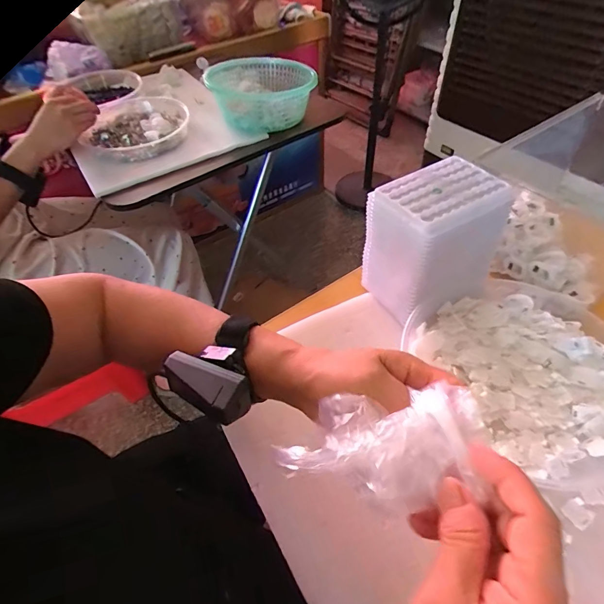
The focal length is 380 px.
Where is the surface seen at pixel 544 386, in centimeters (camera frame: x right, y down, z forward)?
(25.2, 8.8, 39.3)

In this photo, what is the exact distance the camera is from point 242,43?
120.5cm

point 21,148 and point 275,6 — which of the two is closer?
point 21,148

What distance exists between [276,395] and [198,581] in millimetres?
271

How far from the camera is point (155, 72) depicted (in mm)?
1121

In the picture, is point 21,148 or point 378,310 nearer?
point 378,310

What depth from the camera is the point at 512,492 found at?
0.598ft

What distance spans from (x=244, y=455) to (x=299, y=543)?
0.089 meters

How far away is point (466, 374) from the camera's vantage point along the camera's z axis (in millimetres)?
405

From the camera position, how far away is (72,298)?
33.0 centimetres

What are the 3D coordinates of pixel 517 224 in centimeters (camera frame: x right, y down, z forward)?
(27.7, -10.0, 48.4)

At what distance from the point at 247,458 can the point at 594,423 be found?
1.103 ft

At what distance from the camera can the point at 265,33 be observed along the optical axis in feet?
4.036

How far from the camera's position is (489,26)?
42.00 inches

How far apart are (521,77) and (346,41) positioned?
124.6 cm

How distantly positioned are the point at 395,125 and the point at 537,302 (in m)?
1.975

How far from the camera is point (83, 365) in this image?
35.2cm

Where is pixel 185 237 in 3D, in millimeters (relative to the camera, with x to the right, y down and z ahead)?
(-303, -169, 982)

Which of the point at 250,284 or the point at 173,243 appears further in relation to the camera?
the point at 250,284

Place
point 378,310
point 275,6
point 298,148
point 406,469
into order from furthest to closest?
point 298,148 > point 275,6 > point 378,310 > point 406,469

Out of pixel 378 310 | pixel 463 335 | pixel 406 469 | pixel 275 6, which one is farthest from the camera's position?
pixel 275 6

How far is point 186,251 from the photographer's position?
980 mm

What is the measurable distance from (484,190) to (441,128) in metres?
1.047
